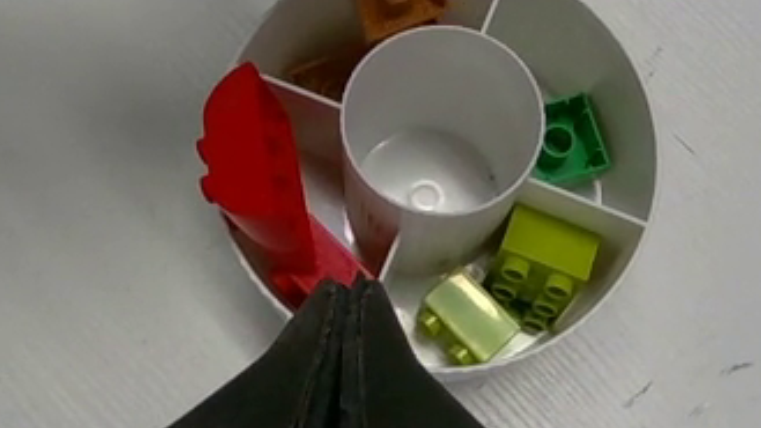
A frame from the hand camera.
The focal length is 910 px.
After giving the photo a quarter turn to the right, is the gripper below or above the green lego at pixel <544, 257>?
above
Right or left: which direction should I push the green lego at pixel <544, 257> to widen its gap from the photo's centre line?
right
